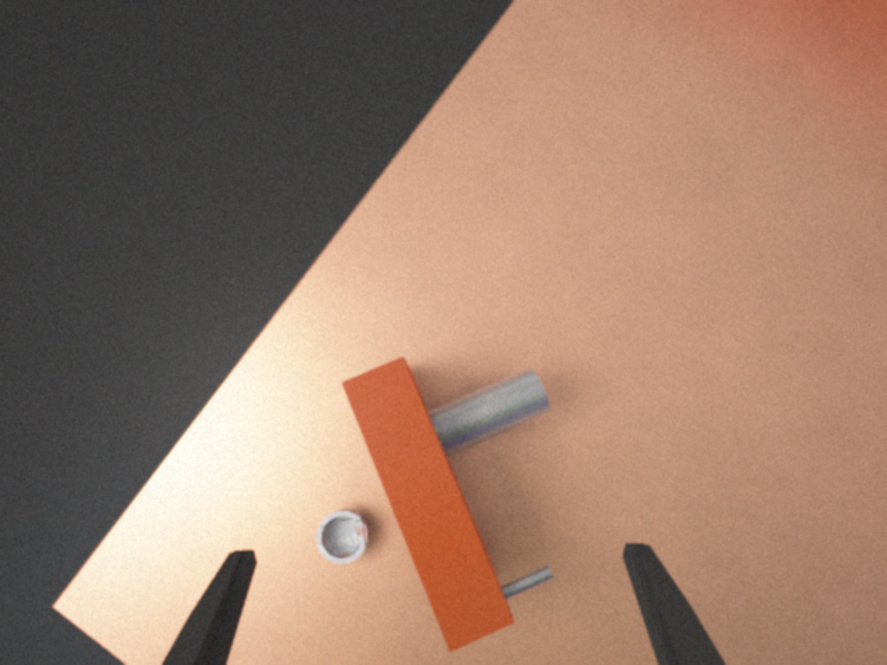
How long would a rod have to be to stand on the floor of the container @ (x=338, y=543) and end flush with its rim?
1.2 centimeters
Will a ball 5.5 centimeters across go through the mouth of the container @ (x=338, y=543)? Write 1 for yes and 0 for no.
0
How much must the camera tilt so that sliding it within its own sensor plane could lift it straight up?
83 deg
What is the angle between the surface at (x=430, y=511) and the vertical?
90 deg
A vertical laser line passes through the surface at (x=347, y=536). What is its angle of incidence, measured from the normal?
0 deg
